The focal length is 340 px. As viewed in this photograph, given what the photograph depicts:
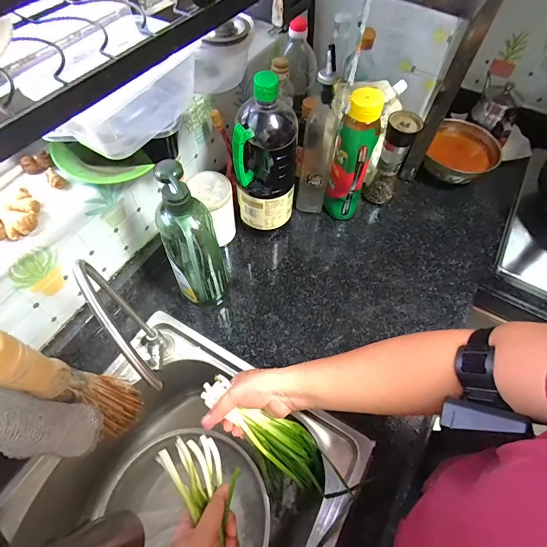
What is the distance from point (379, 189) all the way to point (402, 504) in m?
0.55

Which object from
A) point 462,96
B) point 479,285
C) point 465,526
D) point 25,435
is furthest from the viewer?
point 462,96

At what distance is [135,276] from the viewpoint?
59.6cm

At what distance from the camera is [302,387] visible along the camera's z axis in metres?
0.41

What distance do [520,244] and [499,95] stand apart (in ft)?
1.14

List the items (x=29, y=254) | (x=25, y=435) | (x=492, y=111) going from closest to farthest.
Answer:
(x=25, y=435) → (x=29, y=254) → (x=492, y=111)

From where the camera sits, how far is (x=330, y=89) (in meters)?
0.52

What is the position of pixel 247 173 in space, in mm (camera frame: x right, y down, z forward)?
(-43, -170, 579)

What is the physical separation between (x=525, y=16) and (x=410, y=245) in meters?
0.55

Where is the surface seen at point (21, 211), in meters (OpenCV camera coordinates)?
(-0.303, -0.074, 0.411)

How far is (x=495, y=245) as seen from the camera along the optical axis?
69.6 centimetres

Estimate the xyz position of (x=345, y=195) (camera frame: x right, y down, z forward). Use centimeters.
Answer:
(13.8, -14.9, 65.5)

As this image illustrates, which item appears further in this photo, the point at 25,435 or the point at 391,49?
the point at 391,49

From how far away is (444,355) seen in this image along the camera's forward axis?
35.0 cm

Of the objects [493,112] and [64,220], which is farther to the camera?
[493,112]

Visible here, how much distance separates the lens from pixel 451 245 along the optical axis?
0.69 metres

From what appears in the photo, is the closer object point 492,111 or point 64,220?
point 64,220

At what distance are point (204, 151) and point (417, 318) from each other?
491 millimetres

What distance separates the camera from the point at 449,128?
800 mm

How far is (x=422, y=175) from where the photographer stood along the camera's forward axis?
2.481 feet

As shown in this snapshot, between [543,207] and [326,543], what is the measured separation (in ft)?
2.27

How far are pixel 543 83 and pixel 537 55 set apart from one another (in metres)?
0.07

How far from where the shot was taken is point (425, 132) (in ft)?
2.26
